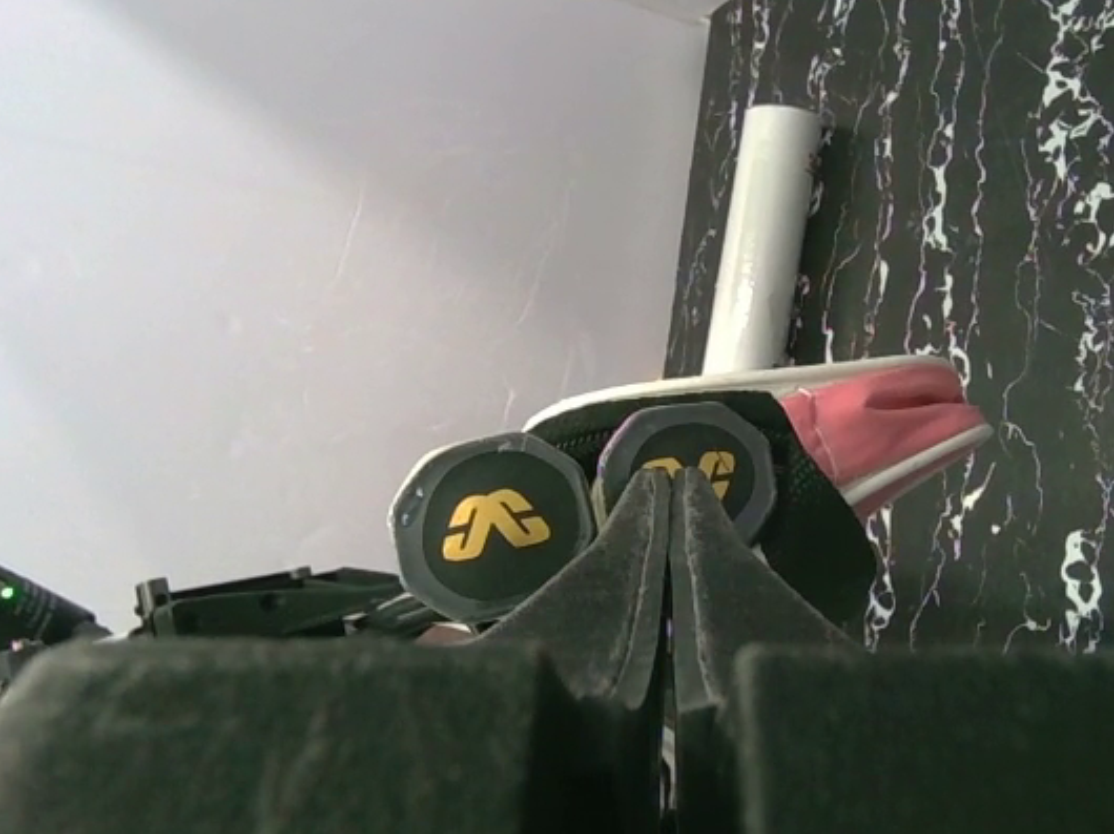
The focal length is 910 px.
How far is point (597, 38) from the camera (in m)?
1.00
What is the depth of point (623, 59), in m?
1.01
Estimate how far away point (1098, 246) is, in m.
0.50
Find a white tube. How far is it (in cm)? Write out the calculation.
Location: (761, 240)
Endpoints: (723, 235), (802, 249)
Size in the image = sqrt((802 - 723)^2 + (249 - 235)^2) = 80 px
Physical size: about 6.5 cm
Depth = focal length * physical size / size in the image = 910 * 6.5 / 80 = 73.9 cm
